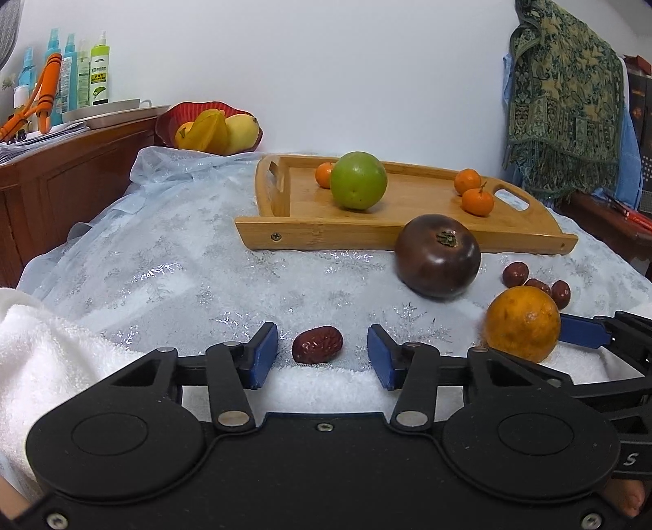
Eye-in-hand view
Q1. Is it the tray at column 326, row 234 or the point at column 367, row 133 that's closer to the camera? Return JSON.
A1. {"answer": "tray at column 326, row 234"}

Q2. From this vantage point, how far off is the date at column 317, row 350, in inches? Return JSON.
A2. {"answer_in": 5.9}

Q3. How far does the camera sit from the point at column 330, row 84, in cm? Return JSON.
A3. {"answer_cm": 65.9}

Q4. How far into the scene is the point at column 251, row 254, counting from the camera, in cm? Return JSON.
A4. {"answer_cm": 23.6}

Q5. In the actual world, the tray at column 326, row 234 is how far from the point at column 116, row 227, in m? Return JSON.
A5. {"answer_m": 0.235}

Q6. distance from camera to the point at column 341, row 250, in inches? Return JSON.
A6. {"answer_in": 9.8}

